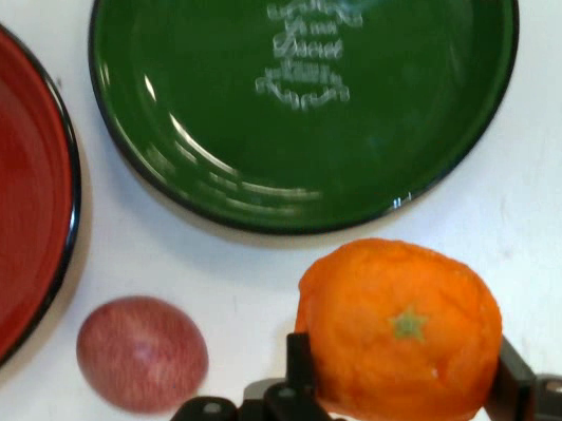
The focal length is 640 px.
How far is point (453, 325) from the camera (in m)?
0.15
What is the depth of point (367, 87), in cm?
36.0
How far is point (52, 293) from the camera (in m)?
0.33
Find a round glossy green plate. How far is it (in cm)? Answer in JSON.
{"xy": [303, 111], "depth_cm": 36.2}
